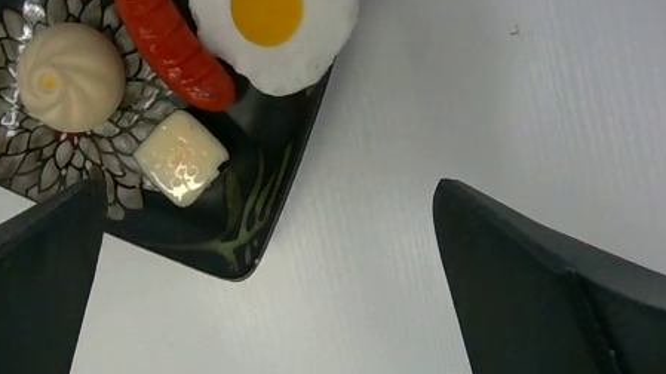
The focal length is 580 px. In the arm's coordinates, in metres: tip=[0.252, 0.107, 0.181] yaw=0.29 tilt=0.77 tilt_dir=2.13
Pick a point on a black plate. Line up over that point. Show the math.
Black plate: at (220, 235)
Spot straight below the gripper: (348, 113)
Offset right in the picture ≈ -0.068 m
Offset up in the picture ≈ -0.068 m
Picture right, in the arm's axes = (cos(yaw), sin(yaw)) = (cos(0.29), sin(0.29)) = (0.958, 0.286)
Picture up, in the arm's axes = (-sin(yaw), cos(yaw)) = (-0.286, 0.958)
Move = offset right × picture right + offset up × picture up = -0.068 × (0.958, 0.286) + (-0.068) × (-0.286, 0.958) = (-0.046, -0.085) m
Goal = tip + move = (0.252, 0.107) + (-0.046, -0.085) = (0.206, 0.022) m
Distance to move = √((-0.046)² + (-0.085)²) = 0.097 m
Already lined up (within 0.02 m)? 0.097 ≥ 0.02, so no
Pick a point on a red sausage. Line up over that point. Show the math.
Red sausage: at (165, 39)
Spot straight below the gripper: (348, 113)
Offset right in the picture ≈ -0.087 m
Offset up in the picture ≈ 0.040 m
Picture right, in the arm's axes = (cos(yaw), sin(yaw)) = (cos(0.29), sin(0.29)) = (0.958, 0.286)
Picture up, in the arm's axes = (-sin(yaw), cos(yaw)) = (-0.286, 0.958)
Move = offset right × picture right + offset up × picture up = -0.087 × (0.958, 0.286) + 0.040 × (-0.286, 0.958) = (-0.095, 0.013) m
Goal = tip + move = (0.252, 0.107) + (-0.095, 0.013) = (0.157, 0.120) m
Distance to move = √((-0.095)² + 0.013²) = 0.096 m
Already lined up (within 0.02 m)? 0.096 ≥ 0.02, so no
